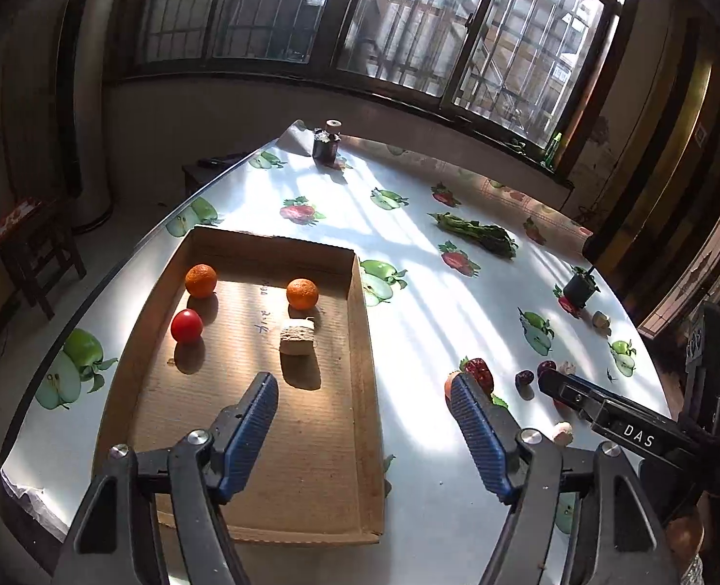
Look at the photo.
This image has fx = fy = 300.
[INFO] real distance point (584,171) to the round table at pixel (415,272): 1.420 m
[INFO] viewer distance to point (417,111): 1.104 m
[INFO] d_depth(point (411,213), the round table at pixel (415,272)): 0.134 m
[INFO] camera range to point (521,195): 0.660 m
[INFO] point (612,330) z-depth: 0.466 m
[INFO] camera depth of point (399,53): 1.044 m
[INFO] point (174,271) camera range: 0.271 m
